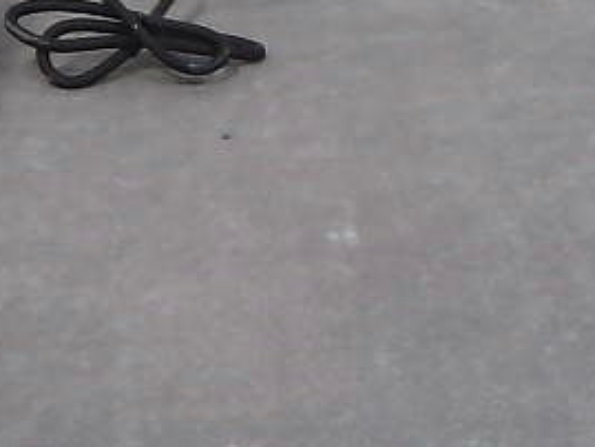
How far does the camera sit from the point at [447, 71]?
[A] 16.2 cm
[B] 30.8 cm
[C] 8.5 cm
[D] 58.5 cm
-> [D]
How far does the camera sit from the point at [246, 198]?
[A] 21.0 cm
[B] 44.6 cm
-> [B]
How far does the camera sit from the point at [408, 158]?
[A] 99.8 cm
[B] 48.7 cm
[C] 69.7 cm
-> [B]
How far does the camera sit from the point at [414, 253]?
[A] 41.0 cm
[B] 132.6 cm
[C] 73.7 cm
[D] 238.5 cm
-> [A]
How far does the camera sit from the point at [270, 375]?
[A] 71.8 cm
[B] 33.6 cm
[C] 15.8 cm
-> [B]
